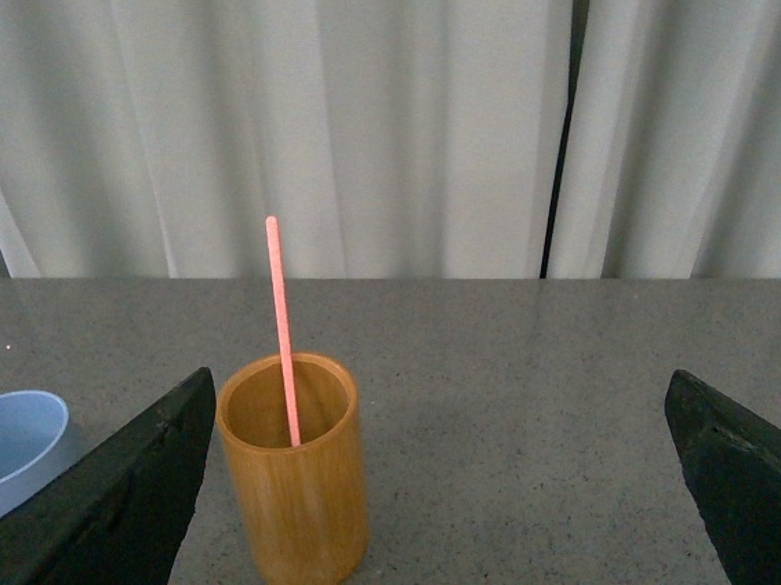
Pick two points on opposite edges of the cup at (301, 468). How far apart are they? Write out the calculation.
True size ~ 7.1 cm
Edges: (230, 474), (361, 464)
Size in the image = sqrt((361 - 230)**2 + (474 - 464)**2) = 131 px
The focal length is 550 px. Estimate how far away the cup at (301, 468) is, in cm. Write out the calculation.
Depth = focal length * true size / size in the image = 550 * 7.1 / 131 = 29.8 cm
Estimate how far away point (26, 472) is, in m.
0.30
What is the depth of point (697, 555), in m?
0.35
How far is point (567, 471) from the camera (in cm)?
41.2
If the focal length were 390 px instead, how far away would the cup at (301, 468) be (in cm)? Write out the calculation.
Depth = focal length * true size / size in the image = 390 * 7.1 / 131 = 21.1 cm
